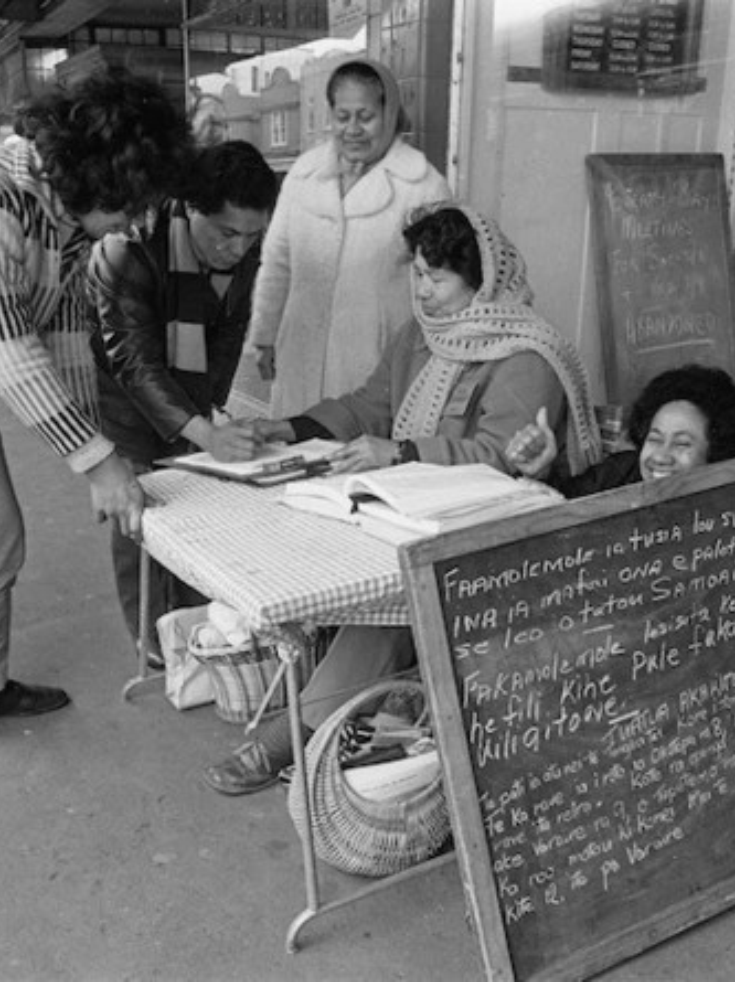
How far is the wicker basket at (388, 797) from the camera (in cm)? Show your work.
Endpoints: (384, 681), (384, 878)
Actual size ~ 36.0 cm
Size in the image = 878 - 681 = 197 px
Focal length ~ 1000 px
Distance = focal length * actual size / size in the image = 1000 * 36.0 / 197 = 182.7 cm
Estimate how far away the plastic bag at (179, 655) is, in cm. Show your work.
Endpoints: (181, 609), (190, 710)
Actual size ~ 26.3 cm
Size in the image = sqrt((190 - 181)**2 + (710 - 609)**2) = 101 px
Distance = focal length * actual size / size in the image = 1000 * 26.3 / 101 = 260.4 cm
